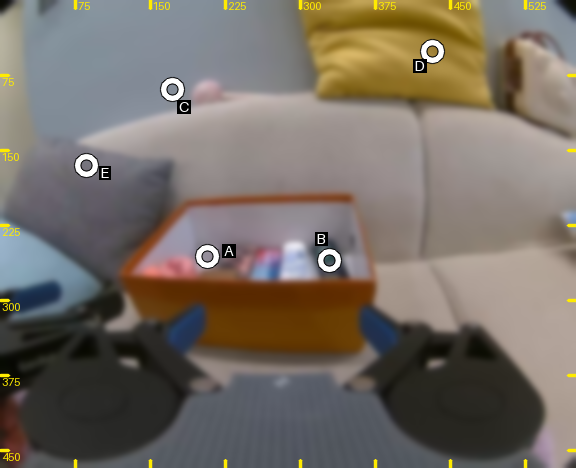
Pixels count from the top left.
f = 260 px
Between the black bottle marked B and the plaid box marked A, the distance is 215mm.
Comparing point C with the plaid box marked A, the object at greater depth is point C.
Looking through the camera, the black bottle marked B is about 408mm away.
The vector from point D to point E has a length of 697mm.
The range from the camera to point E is 396mm.
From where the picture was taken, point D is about 333mm away.
